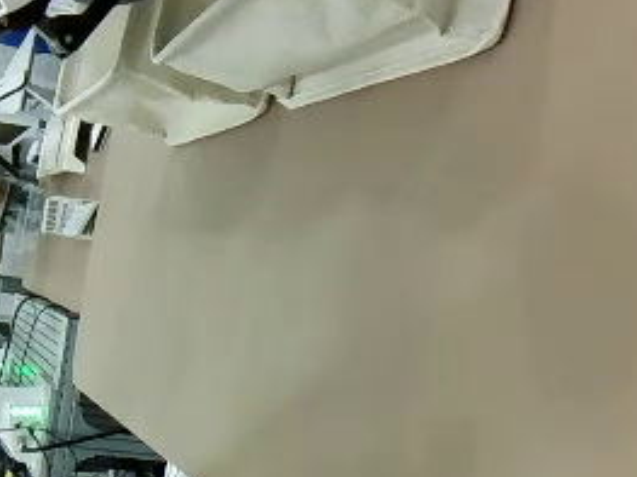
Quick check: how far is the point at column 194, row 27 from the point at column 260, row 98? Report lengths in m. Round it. 0.19 m.
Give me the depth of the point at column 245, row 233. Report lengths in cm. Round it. 72 cm.
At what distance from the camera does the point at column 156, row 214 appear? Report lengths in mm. 963 mm.
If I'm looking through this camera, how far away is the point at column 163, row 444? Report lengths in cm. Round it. 80 cm.
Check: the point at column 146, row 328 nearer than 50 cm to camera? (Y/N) N.
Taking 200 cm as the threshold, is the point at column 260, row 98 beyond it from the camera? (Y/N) N.
